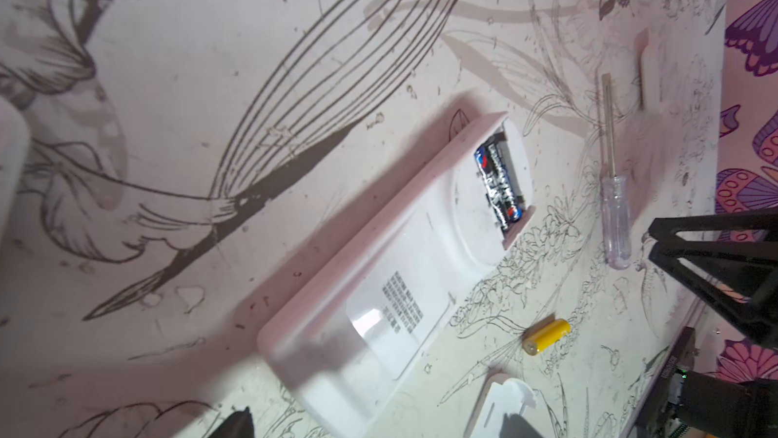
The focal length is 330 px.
[request] Suppose you stand behind the camera facing the same way. Which shoulder, left or right, is the yellow battery at (546, 336) farther from?
[reply] left
[request] Does nudging the yellow battery at (546, 336) on its right side, as the camera sees it, move it farther or closer, relative to the remote control?
[reply] closer
[request] Would a line sliding down from the top of the photo reach the remote control before the black battery at (497, 178)?
[reply] no
